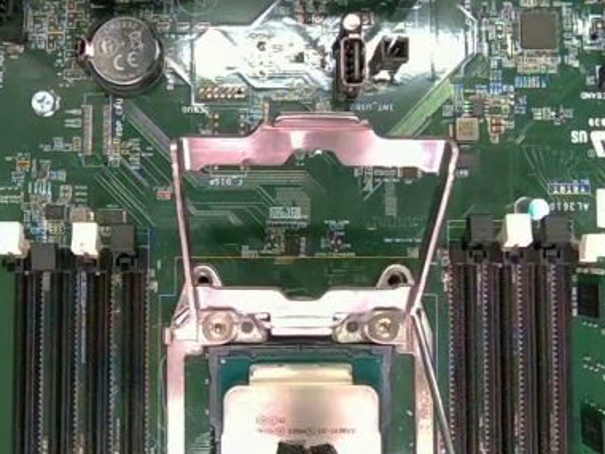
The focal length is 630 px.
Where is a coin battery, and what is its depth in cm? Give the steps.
Position in the image: (124, 53)
Endpoints: (102, 24), (150, 88)
Apparent span = √((150 − 102)² + (88 − 24)²) = 80 px
Real span ≈ 2.2 cm
Distance = focal length × real span ÷ apparent span = 630 × 2.2 ÷ 80 = 17.3 cm
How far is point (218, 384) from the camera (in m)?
0.17
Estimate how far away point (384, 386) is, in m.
0.18
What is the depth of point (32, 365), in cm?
17.7
